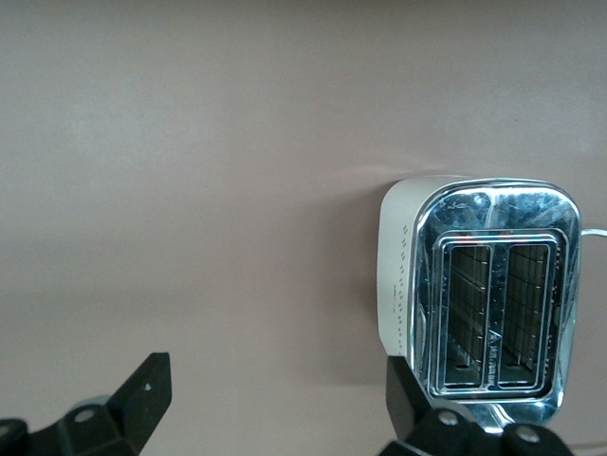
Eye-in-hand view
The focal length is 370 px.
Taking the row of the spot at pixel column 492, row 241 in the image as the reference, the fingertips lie below it.
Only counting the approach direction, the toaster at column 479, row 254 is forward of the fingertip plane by 184 millimetres.
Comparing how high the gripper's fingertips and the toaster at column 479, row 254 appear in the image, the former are lower.
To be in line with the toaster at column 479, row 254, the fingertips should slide 177 millimetres right.
